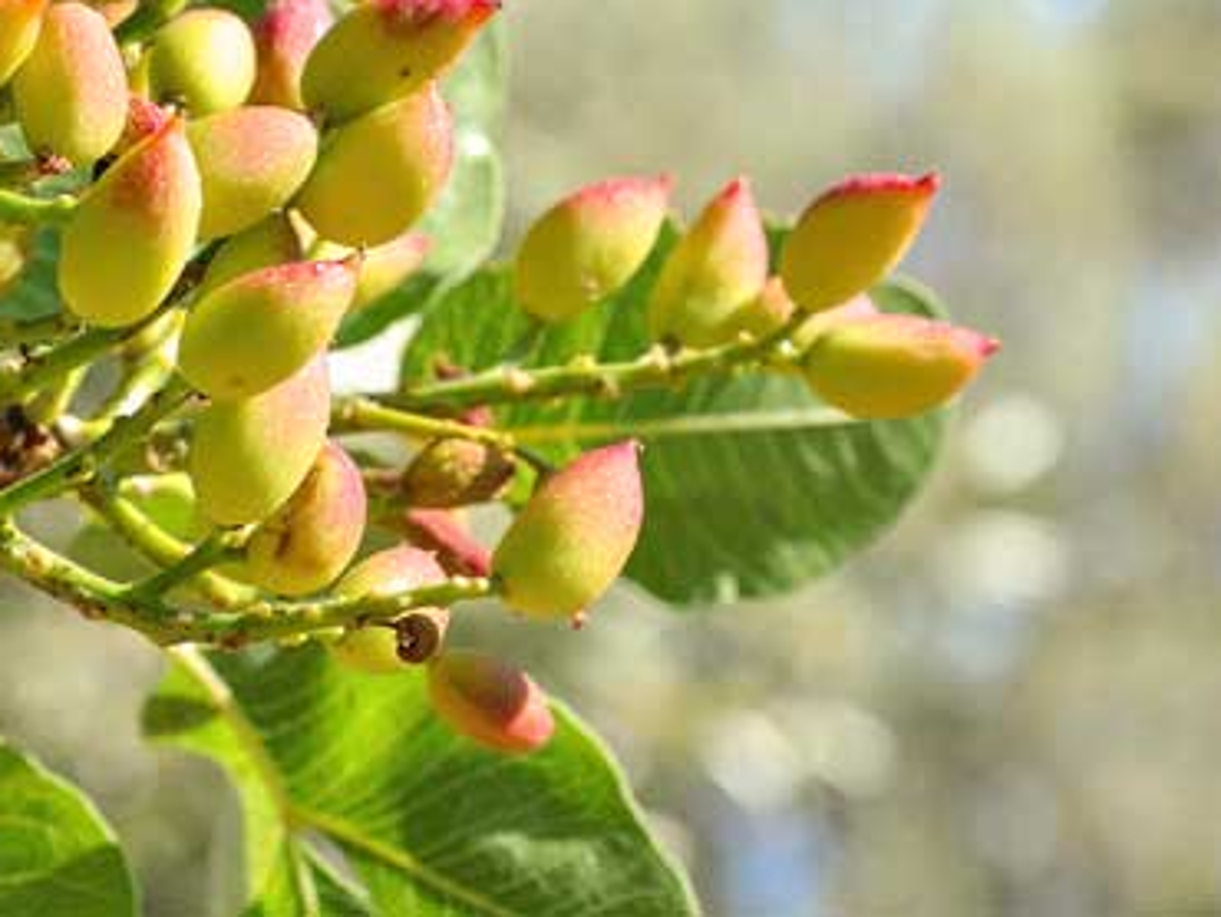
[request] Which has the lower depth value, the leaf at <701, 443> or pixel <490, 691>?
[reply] The closer one is pixel <490, 691>.
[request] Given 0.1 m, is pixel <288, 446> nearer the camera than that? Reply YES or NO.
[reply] NO
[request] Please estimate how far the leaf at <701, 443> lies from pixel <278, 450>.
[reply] Around 0.121 m.
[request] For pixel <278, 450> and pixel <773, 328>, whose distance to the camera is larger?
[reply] Pixel <773, 328> is further.
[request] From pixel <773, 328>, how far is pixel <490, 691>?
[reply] Somewhere around 0.058 m.
